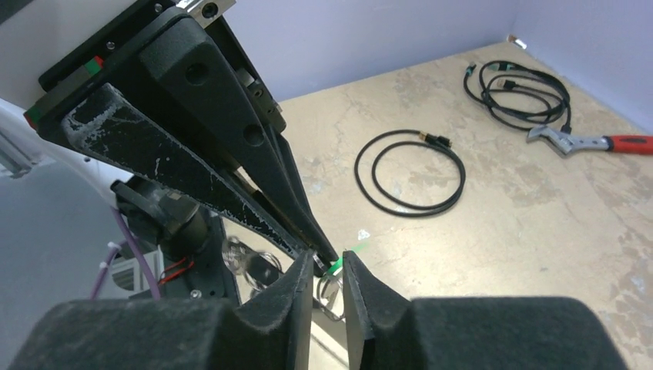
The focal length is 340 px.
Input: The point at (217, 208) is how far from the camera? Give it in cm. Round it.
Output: Its depth is about 14 centimetres.
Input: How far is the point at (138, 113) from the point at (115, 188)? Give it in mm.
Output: Best guess: 277 millimetres.
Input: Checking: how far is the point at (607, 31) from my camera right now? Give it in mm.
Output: Depth: 599 millimetres.
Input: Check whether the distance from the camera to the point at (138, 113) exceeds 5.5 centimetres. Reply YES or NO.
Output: YES
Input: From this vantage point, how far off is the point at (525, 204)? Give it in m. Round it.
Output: The depth is 0.48 metres.
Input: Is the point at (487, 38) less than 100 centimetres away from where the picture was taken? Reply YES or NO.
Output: YES
